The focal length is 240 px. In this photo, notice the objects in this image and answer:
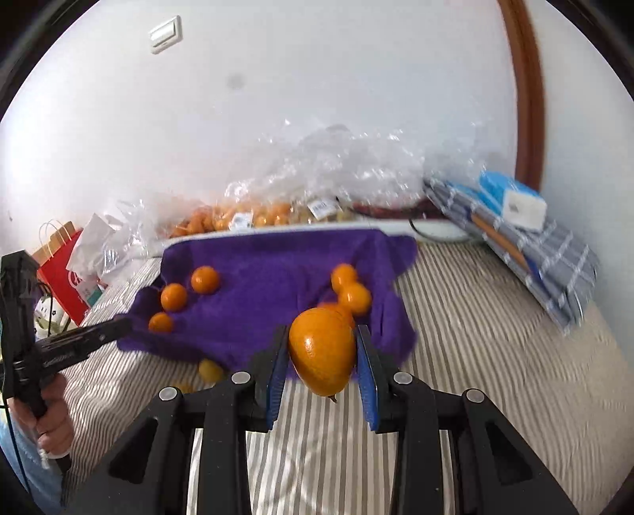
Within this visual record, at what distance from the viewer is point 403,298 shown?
27.2cm

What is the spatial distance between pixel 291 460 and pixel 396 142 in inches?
18.58

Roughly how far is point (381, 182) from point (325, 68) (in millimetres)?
260

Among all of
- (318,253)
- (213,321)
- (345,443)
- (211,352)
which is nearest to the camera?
(345,443)

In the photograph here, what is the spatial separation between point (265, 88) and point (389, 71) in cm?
25.0

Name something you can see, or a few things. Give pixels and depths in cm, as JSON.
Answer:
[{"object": "orange", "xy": [322, 353], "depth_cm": 10.1}]

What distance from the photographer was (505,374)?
166mm

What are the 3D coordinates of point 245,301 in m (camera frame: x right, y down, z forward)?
(-0.094, 0.040, 0.294)

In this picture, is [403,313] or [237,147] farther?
[237,147]

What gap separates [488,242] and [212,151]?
554 millimetres

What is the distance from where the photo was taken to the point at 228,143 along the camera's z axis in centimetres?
45.2

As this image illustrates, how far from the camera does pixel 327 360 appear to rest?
100 millimetres

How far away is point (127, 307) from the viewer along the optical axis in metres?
0.32

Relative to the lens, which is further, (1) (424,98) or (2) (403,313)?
(1) (424,98)

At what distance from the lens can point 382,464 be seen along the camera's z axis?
13.5 cm

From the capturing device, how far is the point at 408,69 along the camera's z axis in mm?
338

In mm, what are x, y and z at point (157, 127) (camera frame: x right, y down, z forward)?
(-398, -346, 417)

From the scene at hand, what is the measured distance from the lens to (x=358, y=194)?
386 mm
